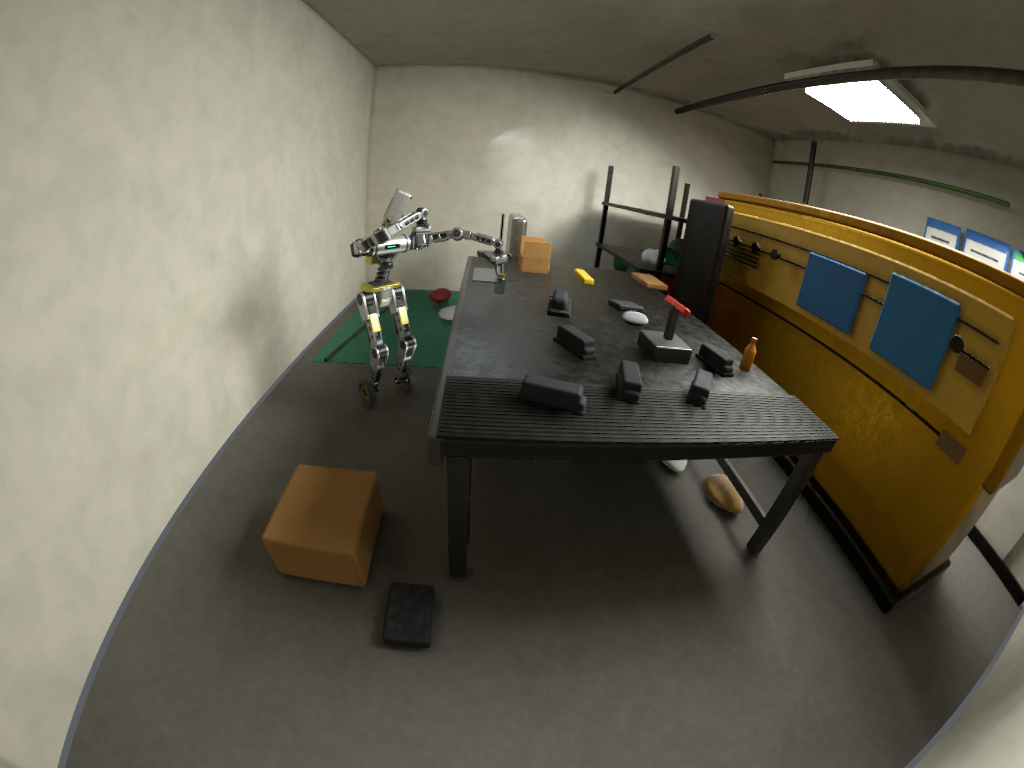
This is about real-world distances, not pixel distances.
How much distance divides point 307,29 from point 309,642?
4402mm

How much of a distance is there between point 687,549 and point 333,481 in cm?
189.2

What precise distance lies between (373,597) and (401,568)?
0.682ft

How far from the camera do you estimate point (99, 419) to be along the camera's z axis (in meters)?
1.05

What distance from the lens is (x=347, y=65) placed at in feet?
10.25

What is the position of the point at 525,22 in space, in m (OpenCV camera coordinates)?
(0.130, -3.487, 2.607)

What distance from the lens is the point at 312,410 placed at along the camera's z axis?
8.759ft

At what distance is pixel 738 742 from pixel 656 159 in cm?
633.6

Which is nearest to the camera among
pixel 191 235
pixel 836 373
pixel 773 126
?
pixel 191 235

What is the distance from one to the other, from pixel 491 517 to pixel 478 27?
4425mm

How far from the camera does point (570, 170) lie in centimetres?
493.3

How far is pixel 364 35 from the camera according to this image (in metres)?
2.80

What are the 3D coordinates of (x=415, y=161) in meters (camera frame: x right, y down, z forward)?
(-1.354, -3.121, 4.735)

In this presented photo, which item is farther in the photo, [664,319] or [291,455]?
[664,319]

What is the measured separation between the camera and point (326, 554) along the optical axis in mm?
1383

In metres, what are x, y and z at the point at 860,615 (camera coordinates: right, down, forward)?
(2.007, 1.333, 1.304)

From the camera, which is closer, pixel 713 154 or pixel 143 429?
pixel 143 429

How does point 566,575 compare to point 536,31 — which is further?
point 536,31

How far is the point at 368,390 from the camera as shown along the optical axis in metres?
2.70

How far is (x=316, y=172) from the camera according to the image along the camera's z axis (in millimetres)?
3186

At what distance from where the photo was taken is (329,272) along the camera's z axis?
4026 millimetres

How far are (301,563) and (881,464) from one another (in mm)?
3266

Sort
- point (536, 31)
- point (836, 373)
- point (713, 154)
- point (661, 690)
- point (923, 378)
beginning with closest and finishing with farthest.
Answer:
point (661, 690), point (923, 378), point (836, 373), point (536, 31), point (713, 154)
